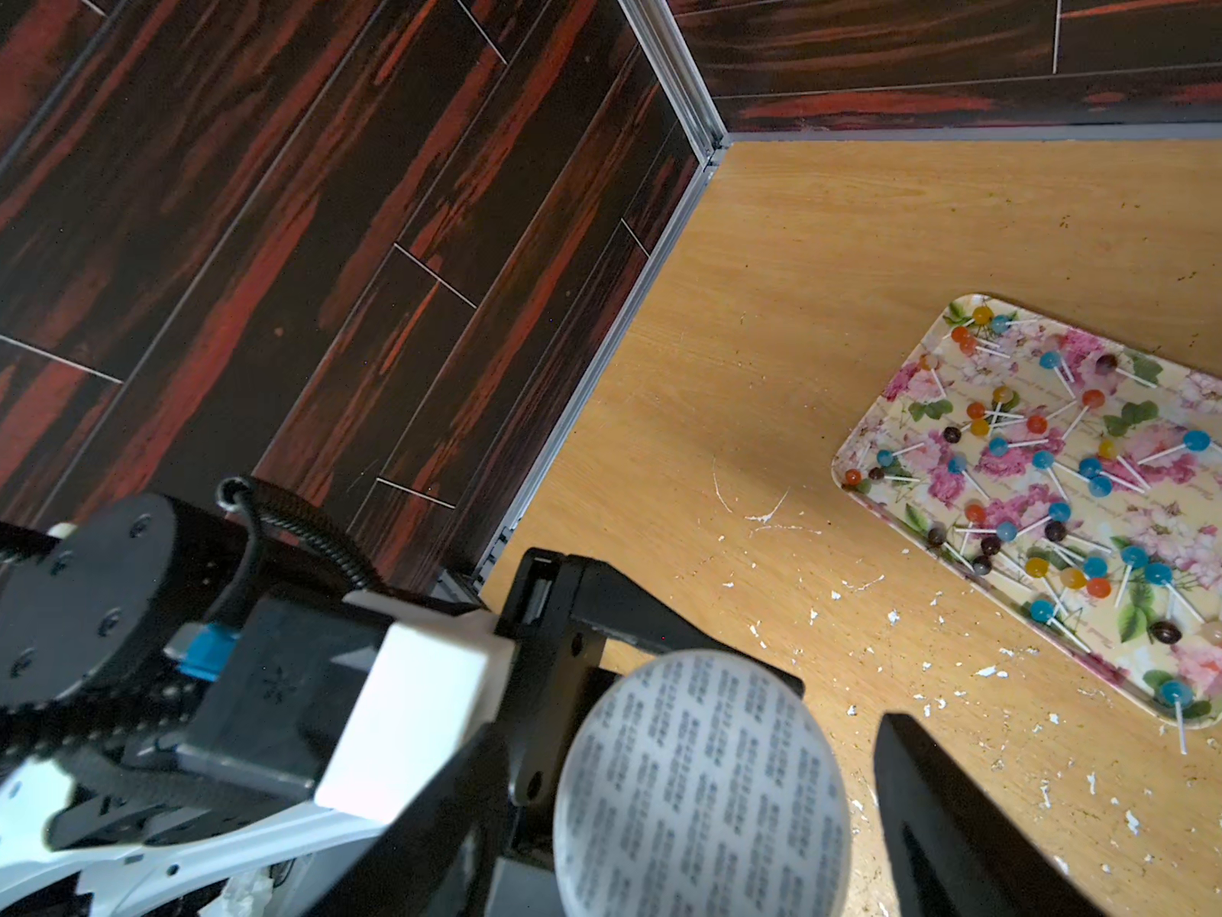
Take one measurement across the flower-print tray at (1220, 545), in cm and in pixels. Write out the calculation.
Real size ≈ 21.5 cm
Opposite edges: (1020, 619), (1193, 369)
Size in the image = √((1193 - 1020)² + (619 - 369)²) = 304 px
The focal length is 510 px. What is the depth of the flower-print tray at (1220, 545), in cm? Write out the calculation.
Distance from the camera = focal length · real size / size in the image = 510 · 21.5 / 304 = 36.1 cm
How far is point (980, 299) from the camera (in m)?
0.480
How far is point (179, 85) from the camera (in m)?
0.408
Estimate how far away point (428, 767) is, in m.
0.094
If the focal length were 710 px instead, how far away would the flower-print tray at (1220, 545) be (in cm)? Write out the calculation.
Distance from the camera = focal length · real size / size in the image = 710 · 21.5 / 304 = 50.2 cm
